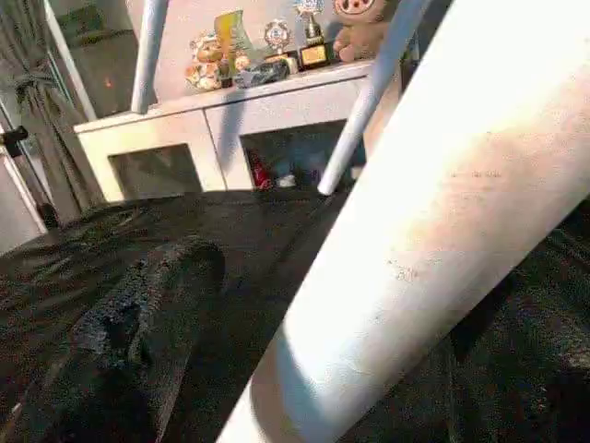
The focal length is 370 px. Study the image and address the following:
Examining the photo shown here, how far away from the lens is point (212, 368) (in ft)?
0.94

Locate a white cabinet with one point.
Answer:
(230, 138)

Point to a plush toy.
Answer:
(364, 29)

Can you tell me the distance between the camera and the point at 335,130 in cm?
64.4
